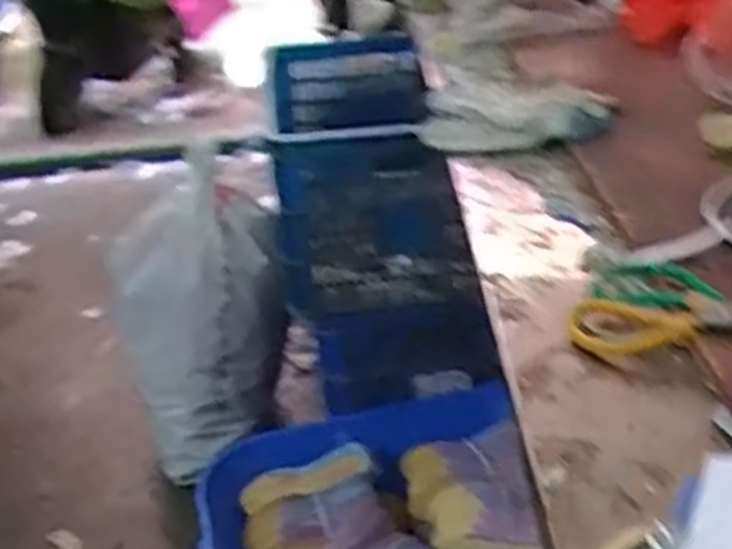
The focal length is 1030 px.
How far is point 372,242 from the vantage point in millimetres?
1602

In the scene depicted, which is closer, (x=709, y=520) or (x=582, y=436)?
(x=709, y=520)

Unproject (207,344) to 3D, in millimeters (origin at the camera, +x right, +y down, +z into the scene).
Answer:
(-256, 113, 1659)

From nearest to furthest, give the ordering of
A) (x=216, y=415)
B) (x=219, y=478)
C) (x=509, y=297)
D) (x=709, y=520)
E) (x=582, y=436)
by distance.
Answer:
(x=709, y=520) < (x=582, y=436) < (x=509, y=297) < (x=219, y=478) < (x=216, y=415)

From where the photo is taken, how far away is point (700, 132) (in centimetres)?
105.2

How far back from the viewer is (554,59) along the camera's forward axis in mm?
1410

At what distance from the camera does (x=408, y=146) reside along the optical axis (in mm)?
1547

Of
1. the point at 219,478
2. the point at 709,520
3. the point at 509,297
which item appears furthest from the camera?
the point at 219,478

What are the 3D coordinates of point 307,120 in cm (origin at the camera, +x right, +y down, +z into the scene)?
(-10.6, -28.0, 186.6)

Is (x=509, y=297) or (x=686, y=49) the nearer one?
(x=509, y=297)

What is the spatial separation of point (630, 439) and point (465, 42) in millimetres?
952

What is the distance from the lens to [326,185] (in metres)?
1.562

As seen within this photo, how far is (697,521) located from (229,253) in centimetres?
116.5

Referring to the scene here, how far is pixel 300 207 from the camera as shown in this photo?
1.554 meters

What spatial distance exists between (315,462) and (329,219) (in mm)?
372

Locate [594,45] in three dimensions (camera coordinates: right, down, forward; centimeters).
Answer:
(31.4, -31.7, 141.8)

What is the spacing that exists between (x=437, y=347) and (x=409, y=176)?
29.0 centimetres

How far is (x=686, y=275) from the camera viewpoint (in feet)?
2.522

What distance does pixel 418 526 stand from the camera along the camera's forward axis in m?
1.576

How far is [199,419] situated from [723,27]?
1042mm

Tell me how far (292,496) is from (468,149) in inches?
25.08

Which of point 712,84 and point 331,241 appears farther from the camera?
point 331,241

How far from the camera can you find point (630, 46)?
1.419 meters
